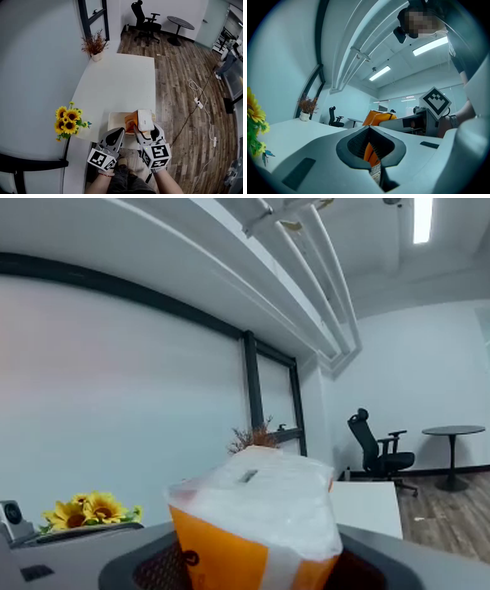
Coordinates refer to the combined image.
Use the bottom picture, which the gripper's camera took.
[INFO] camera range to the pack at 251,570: 6.0 cm
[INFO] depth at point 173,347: 113.8 cm
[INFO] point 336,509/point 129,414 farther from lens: point 129,414
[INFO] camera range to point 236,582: 6.0 cm
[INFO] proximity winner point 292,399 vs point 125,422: point 125,422
